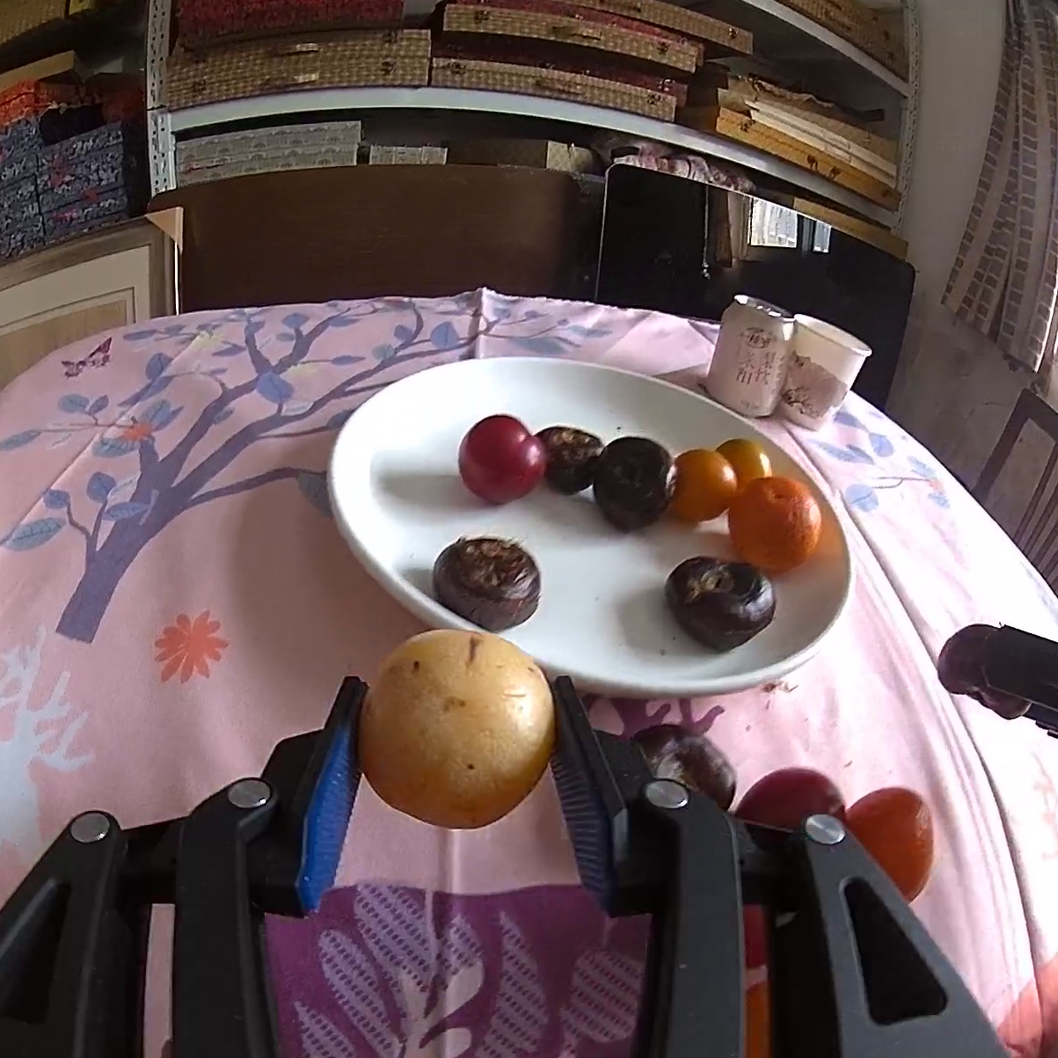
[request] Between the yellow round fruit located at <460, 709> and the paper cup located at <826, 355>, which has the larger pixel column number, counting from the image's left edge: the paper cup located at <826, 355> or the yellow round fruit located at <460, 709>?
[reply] the paper cup
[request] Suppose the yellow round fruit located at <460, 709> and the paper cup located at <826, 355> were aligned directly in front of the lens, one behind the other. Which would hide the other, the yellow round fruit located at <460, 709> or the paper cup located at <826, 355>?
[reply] the yellow round fruit
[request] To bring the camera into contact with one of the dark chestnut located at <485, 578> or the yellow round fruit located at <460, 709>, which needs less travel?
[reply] the yellow round fruit
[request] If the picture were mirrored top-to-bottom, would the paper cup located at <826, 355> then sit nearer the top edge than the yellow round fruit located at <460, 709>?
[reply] no
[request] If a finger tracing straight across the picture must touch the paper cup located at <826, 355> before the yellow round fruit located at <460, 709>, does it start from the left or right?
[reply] right
